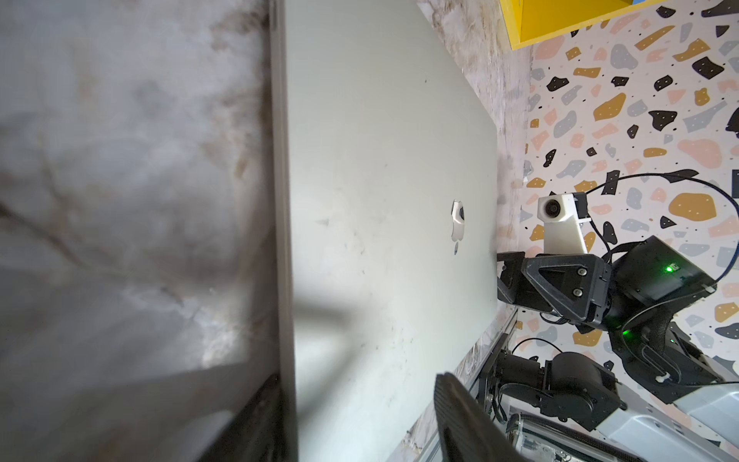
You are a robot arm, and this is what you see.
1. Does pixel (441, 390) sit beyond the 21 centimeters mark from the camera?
No.
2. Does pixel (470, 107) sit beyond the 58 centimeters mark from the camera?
No.
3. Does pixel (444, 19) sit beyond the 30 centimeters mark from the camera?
No.
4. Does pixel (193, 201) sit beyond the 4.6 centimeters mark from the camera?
Yes.
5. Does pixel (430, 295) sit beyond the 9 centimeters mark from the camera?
Yes.
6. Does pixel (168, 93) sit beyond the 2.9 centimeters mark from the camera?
Yes.
